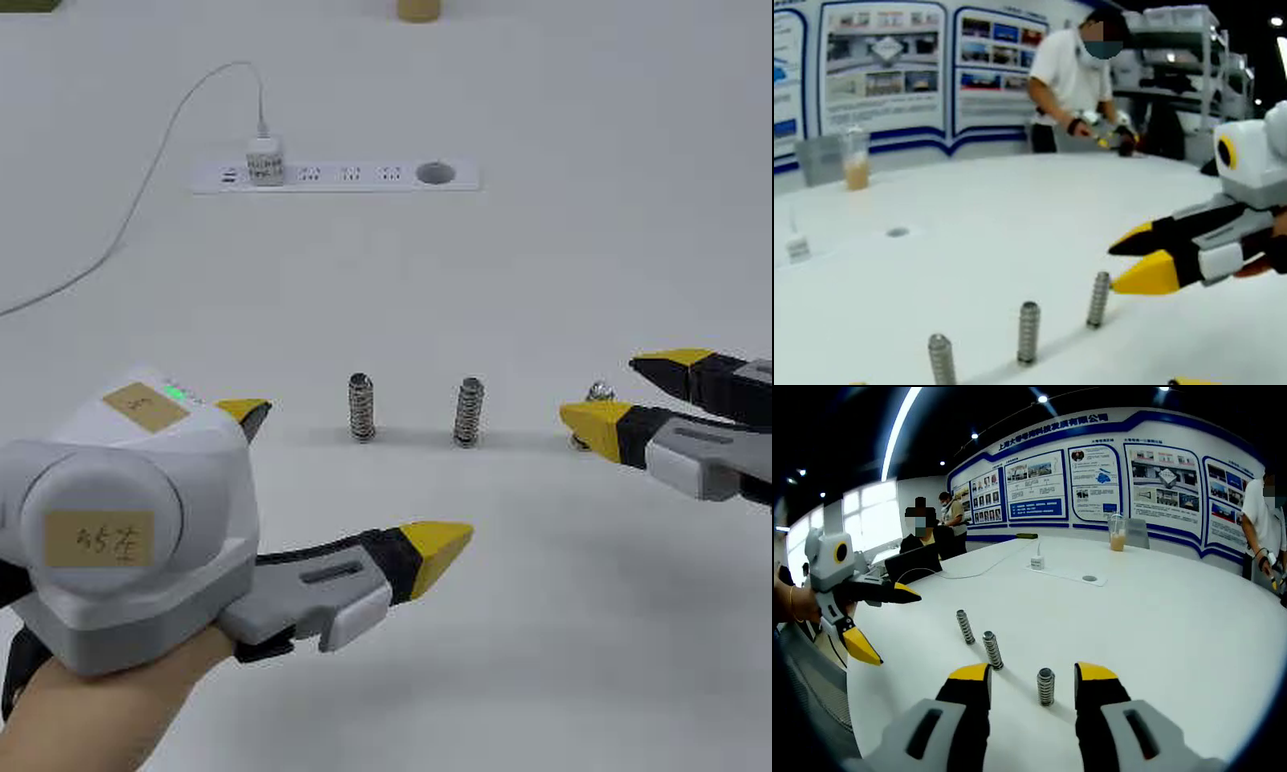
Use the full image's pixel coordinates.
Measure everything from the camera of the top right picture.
* **3D dist the springs at 944,363 to the cup at 852,160:** 0.73 metres
* **the cup at 852,160 distance from lens:** 0.72 metres
* **the point at 846,62 observed depth:** 1.64 metres
* **the point at 923,136 → the point at 1062,224 length:** 1.93 metres
* **the springs at 944,363 distance from lens:** 0.16 metres
* **viewer distance to the point at 923,136:** 2.18 metres
